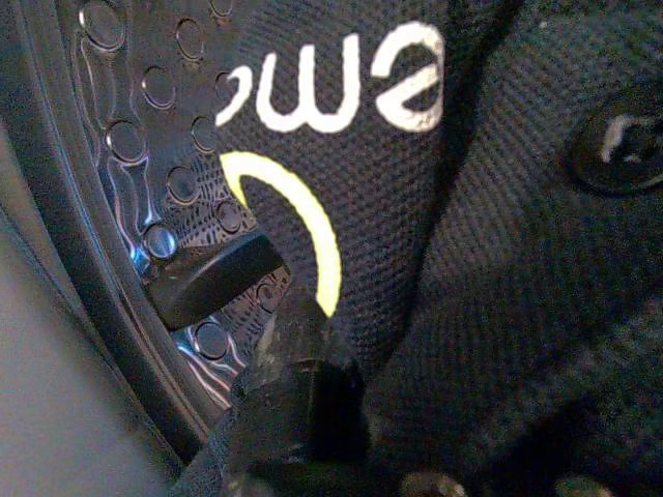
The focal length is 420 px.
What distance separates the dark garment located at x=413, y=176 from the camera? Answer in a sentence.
The dark garment located at x=413, y=176 sits 53mm from the camera.
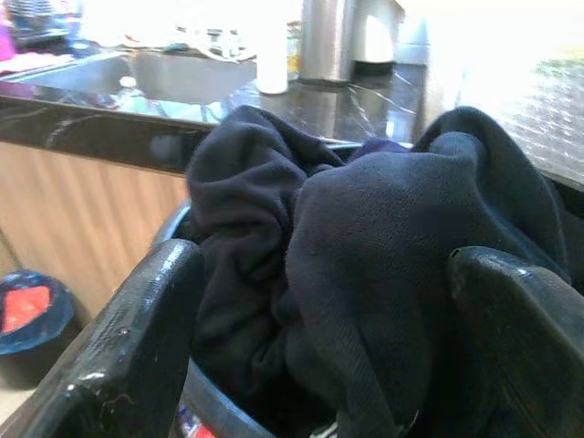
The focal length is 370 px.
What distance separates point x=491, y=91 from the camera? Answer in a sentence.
Point x=491, y=91 sits 304mm from the camera.
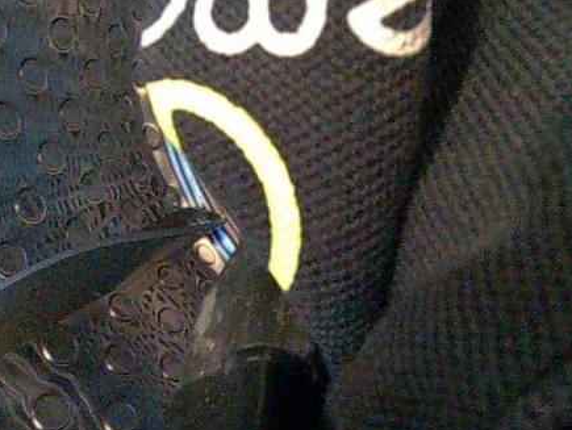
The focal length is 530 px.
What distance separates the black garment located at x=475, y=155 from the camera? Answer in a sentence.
The black garment located at x=475, y=155 sits 55mm from the camera.
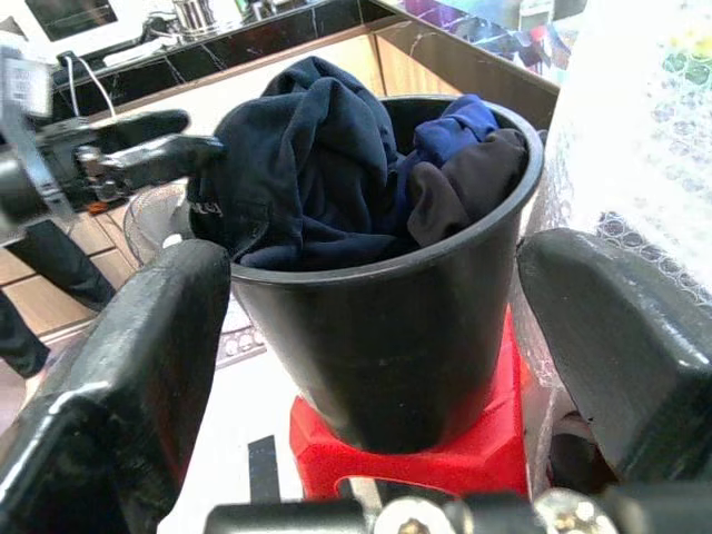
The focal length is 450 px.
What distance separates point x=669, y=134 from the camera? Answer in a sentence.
Point x=669, y=134 sits 201mm from the camera.
